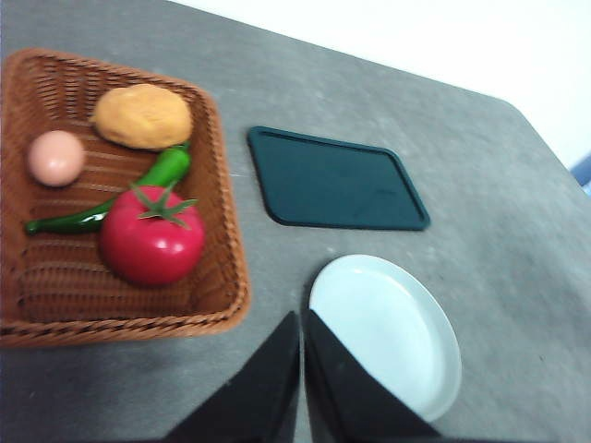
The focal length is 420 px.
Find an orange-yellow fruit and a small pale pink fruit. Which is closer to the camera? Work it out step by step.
Orange-yellow fruit: pixel (143, 116), depth: about 40.5 cm
Small pale pink fruit: pixel (55, 159), depth: about 35.7 cm
Depths: 35.7 < 40.5
Closer: small pale pink fruit
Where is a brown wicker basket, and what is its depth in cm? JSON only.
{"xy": [225, 231], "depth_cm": 37.6}
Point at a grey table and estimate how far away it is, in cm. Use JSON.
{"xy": [480, 148], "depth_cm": 88.7}
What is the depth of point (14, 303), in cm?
30.9
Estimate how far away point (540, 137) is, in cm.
110.0
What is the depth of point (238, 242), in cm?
37.2
